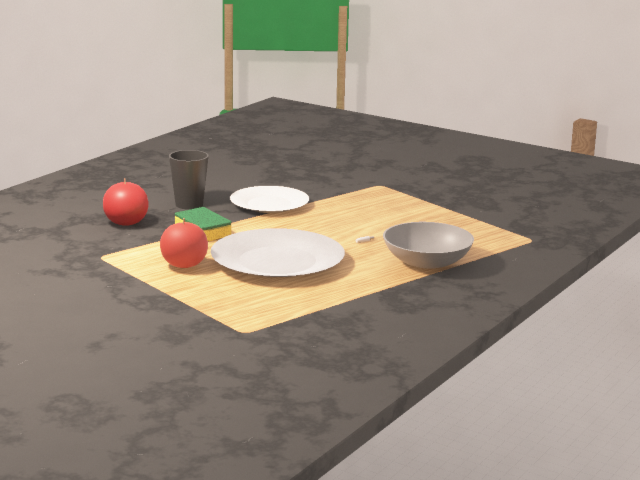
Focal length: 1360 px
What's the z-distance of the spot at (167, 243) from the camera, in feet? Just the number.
7.2
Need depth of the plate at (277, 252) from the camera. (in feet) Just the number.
7.6
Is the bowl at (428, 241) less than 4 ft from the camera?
No
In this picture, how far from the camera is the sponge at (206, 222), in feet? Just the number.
7.8
